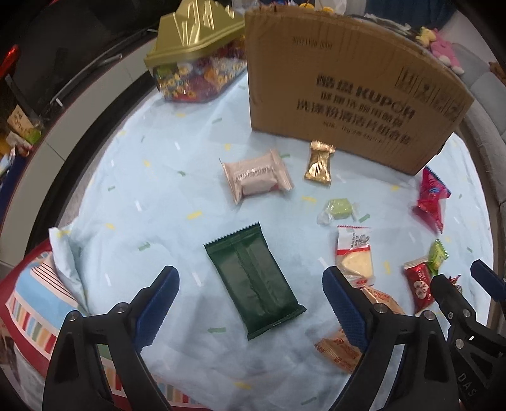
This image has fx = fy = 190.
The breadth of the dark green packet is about 0.048 metres.
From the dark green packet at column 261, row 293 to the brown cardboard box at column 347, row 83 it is 0.200 metres.
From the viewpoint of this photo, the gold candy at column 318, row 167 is 0.198 metres away.
